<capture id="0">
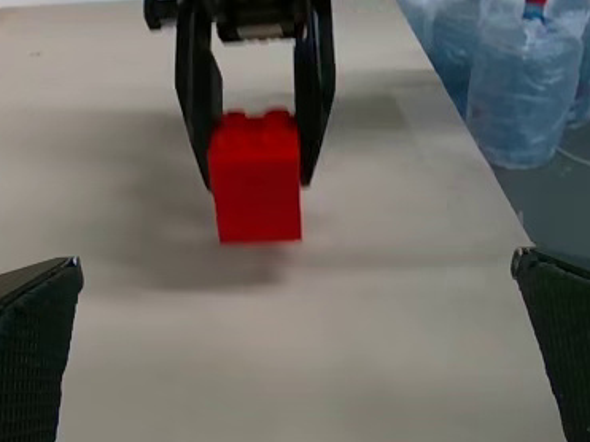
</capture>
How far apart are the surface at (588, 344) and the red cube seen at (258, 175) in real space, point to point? 15.1 cm
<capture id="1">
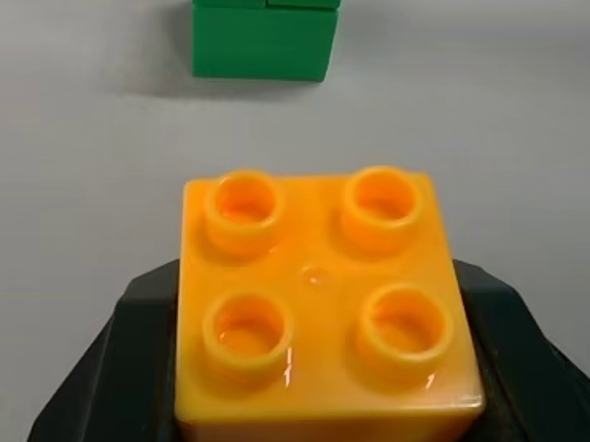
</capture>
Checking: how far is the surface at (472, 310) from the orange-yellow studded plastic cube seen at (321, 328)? 2.0 cm
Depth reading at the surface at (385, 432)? 6.8 cm
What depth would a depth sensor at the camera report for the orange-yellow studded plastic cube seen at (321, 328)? 6.9 cm
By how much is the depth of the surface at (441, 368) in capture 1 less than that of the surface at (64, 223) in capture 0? 20.4 cm
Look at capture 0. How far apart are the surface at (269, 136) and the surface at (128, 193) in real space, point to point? 9.6 cm
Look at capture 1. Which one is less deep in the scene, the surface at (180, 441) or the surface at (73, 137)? the surface at (180, 441)
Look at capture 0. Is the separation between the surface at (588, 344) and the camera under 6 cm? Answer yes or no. no
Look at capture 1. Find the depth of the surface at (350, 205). 7.6 cm
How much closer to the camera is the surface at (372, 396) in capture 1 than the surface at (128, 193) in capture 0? 22.8 cm
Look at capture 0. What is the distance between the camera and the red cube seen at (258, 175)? 22.3 cm
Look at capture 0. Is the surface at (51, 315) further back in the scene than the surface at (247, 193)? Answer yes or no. no
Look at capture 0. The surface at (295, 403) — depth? 18.7 cm
